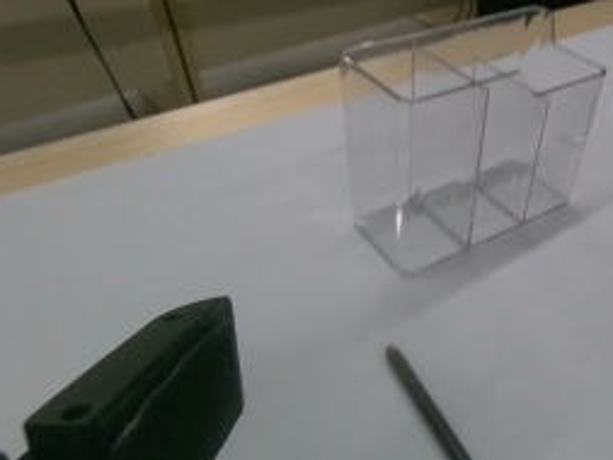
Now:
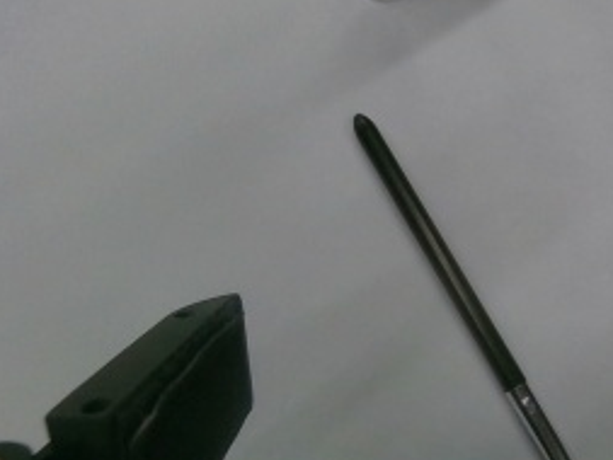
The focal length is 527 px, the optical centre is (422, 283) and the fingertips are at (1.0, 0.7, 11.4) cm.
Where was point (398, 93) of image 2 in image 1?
[418, 333]
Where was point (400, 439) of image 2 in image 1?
out of view
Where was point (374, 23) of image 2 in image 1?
[399, 291]
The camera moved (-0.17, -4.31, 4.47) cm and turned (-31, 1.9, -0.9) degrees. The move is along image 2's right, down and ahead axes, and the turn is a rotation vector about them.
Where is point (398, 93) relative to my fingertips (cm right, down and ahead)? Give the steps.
In image 1: (418, 333)
Lens distortion: small
Corrected for the turn = (418, 333) rotated by (31, -1.9, 0.9) degrees = (400, 30)
Shift in y = 30 - 93 = -63 px
Pixels from centre = 30 - 283 = -253 px
Depth = (focal length * move down - pixels from centre * move ahead) / shift = (527 * (-4.31) - (-253) * 4.47) / (-63) = (-2271.37 - (-1130.91)) / (-63) = -1140.46 / (-63) = 18.1 cm
Right of the camera = (x - centre x) * depth / focal length = (398 - 422) * 18.1 / 527 = -0.8 cm
Down from the camera = (y - centre y) * depth / focal length = (93 - 283) * 18.1 / 527 = -6.5 cm
From the fingertips = (right, down, depth) - fingertips = (-0.8, -6.5, 18.1) - (1.0, 0.7, 11.4) = (-1.8, -7.2, 6.7) cm
Would closing now pinch that exact spot? no
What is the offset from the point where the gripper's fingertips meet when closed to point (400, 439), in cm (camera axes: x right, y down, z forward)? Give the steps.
In image 1: out of view, so can't triangulate
Depth ≈ 15.8 cm
Right of the camera = (x - centre x) * depth / focal length = (400 - 422) * 15.8 / 527 = -0.7 cm
Down from the camera = (y - centre y) * depth / focal length = (439 - 283) * 15.8 / 527 = 4.7 cm
From the fingertips = (right, down, depth) - fingertips = (-0.7, 4.7, 15.8) - (1.0, 0.7, 11.4) = (-1.7, 4.0, 4.4) cm
Would closing now pinch that exact spot? no
